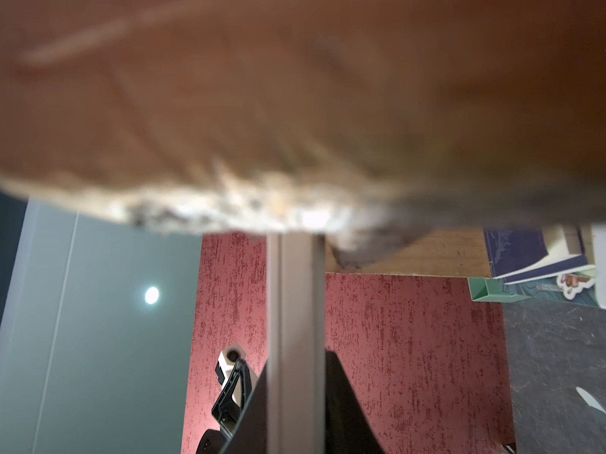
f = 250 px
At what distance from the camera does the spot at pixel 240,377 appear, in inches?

About 13.1 inches

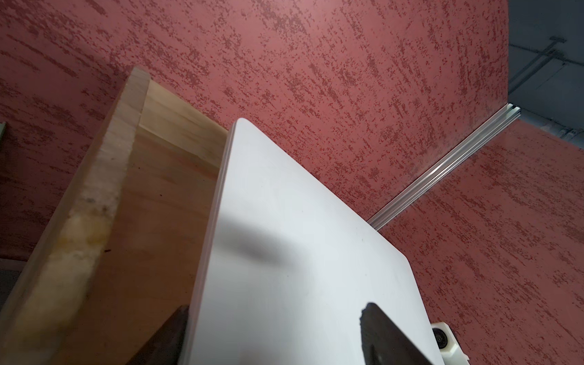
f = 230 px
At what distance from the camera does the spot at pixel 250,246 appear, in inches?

About 4.3 inches

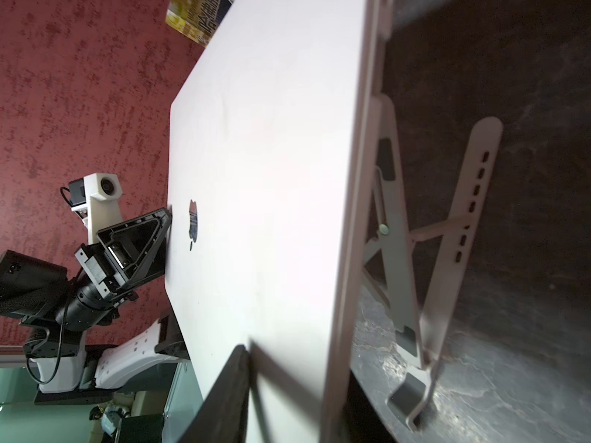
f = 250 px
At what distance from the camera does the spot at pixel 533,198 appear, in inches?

About 7.5 inches

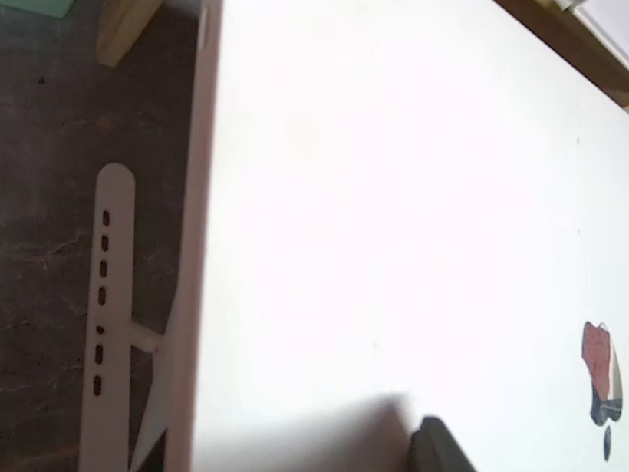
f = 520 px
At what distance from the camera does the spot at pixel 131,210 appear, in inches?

About 12.1 inches

